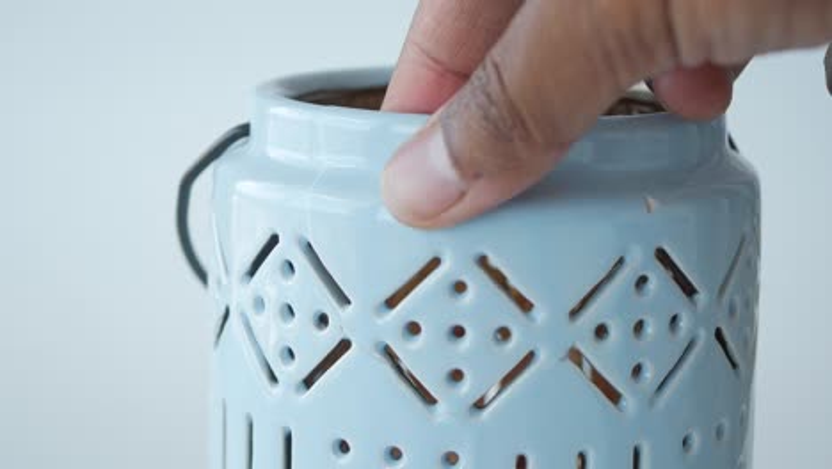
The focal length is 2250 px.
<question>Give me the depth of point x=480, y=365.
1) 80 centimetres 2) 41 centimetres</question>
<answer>2</answer>
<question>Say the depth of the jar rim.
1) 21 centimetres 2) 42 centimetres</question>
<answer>2</answer>
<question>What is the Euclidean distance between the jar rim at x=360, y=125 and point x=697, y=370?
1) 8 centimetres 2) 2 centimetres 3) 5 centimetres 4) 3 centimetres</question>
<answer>1</answer>
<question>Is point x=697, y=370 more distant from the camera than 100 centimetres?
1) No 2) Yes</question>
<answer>1</answer>
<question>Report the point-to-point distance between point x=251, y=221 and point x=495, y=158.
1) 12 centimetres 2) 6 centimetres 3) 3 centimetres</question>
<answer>2</answer>
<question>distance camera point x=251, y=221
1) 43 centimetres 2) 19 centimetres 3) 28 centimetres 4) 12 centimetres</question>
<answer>1</answer>
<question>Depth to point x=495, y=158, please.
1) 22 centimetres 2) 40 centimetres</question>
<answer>2</answer>
